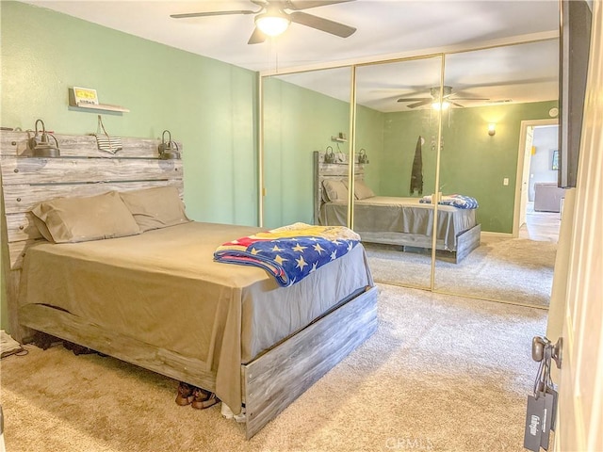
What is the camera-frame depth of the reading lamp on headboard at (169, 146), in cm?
381.6
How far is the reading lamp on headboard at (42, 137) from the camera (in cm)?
282.6
